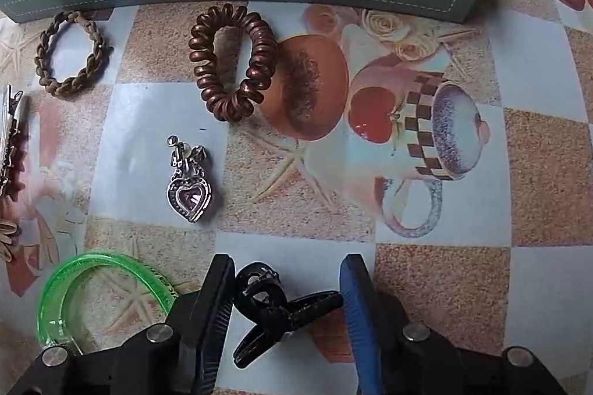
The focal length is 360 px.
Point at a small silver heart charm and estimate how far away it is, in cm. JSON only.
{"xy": [190, 189], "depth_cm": 14.3}
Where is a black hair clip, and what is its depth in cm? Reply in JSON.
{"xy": [283, 321], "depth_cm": 11.0}
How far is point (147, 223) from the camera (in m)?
0.145
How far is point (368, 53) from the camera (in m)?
0.158
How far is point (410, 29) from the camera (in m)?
0.160
